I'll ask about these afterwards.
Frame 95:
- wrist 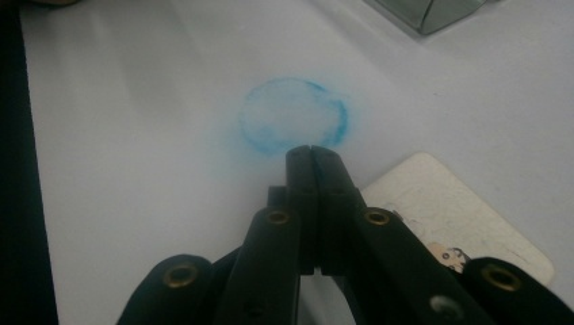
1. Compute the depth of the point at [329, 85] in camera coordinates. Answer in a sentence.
From the lens, the point at [329, 85] is about 0.14 m away.
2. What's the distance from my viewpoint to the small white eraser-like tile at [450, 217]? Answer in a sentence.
Looking through the camera, the small white eraser-like tile at [450, 217] is about 0.11 m away.
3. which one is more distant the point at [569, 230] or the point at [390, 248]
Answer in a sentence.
Of the point at [569, 230] and the point at [390, 248], the more distant from the viewpoint is the point at [569, 230].
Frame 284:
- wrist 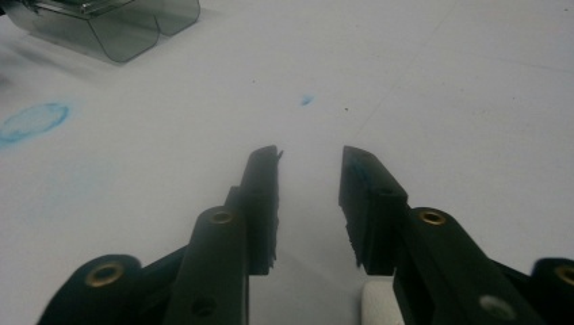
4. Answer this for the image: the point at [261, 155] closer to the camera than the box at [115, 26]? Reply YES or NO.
YES
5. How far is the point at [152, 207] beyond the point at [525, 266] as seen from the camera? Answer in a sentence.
Compared with the point at [525, 266], the point at [152, 207] is farther from the lens by 0.04 m.
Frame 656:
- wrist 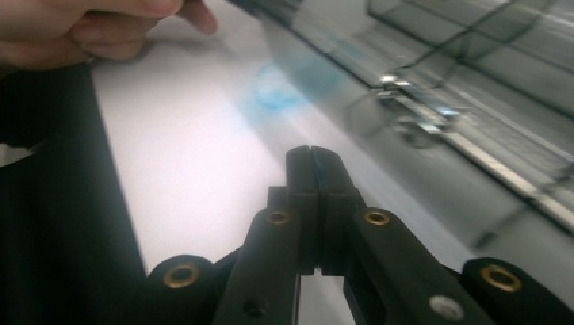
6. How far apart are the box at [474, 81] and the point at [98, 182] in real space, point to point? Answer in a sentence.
The segment joining the box at [474, 81] and the point at [98, 182] has a length of 0.20 m.
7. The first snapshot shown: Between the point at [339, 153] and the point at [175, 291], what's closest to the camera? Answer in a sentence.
Of the point at [339, 153] and the point at [175, 291], the lower depth value goes to the point at [175, 291].
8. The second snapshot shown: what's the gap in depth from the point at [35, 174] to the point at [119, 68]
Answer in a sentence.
From the camera, the point at [119, 68] is more distant than the point at [35, 174] by 0.09 m.
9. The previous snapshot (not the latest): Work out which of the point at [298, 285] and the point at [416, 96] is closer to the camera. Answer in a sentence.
When the point at [298, 285] and the point at [416, 96] are compared by distance to the camera, the closer is the point at [298, 285].
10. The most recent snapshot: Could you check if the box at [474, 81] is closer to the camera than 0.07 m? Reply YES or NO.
NO
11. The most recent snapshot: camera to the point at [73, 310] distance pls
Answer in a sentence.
The point at [73, 310] appears at a camera distance of 0.13 m.
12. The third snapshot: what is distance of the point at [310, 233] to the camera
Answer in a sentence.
The range from the camera to the point at [310, 233] is 0.08 m.
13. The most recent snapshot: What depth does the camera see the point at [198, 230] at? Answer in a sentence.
The distance between the lens and the point at [198, 230] is 0.12 m.
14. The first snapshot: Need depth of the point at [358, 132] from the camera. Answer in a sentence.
In camera coordinates, the point at [358, 132] has a depth of 0.13 m.
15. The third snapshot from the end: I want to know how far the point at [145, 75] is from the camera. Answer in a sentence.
The point at [145, 75] is at a depth of 0.15 m.
